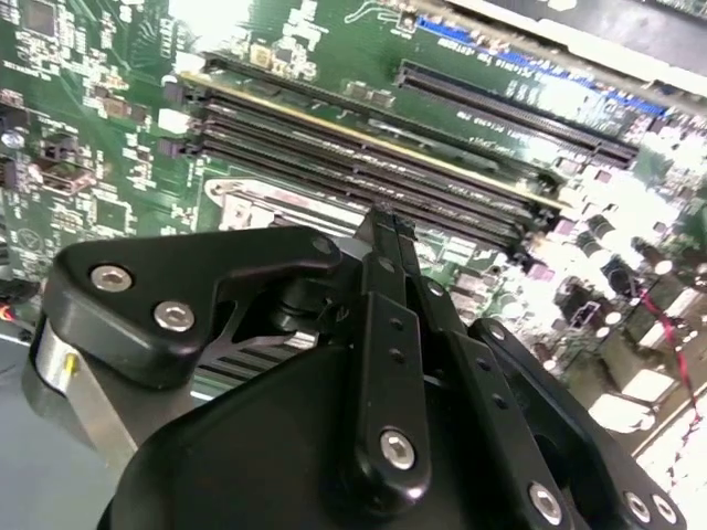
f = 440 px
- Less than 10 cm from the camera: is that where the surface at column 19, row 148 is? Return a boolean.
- False
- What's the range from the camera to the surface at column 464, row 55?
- 15.1 cm.
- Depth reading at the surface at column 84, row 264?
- 7.1 cm.
